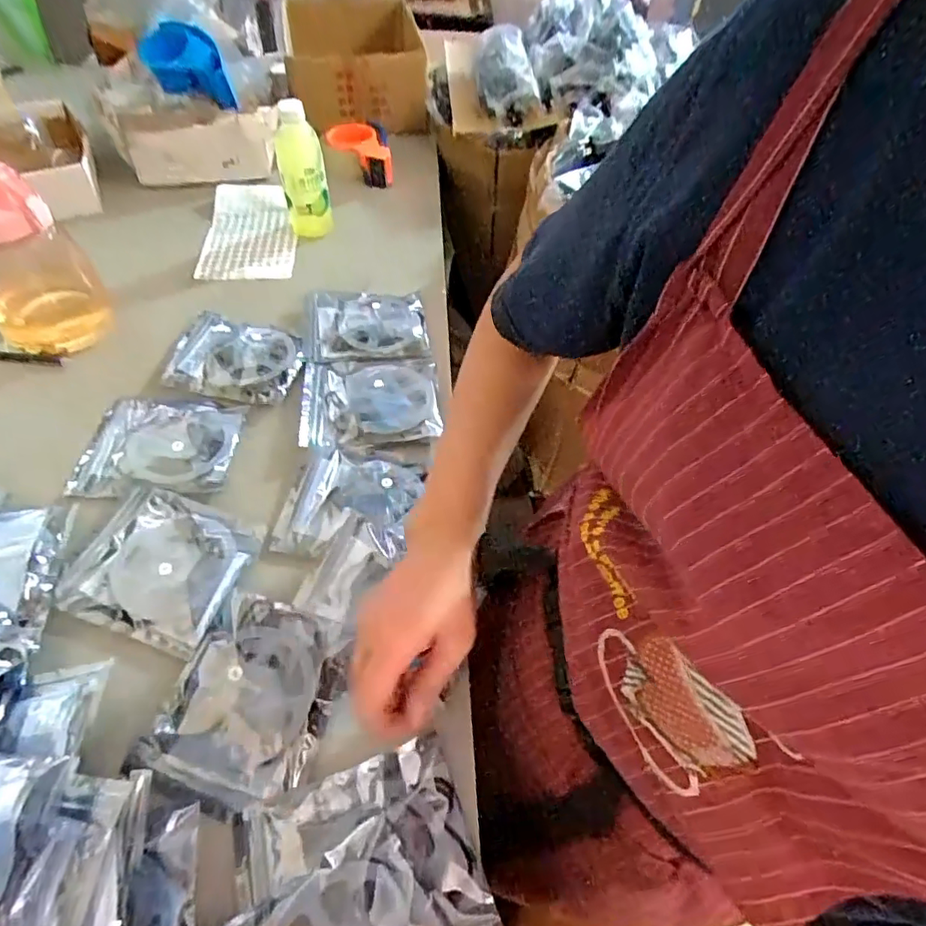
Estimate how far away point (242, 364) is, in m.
0.640
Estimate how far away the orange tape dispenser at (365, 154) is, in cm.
93.0
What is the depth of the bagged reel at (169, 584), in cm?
49.2
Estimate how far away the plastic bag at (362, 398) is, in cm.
61.8
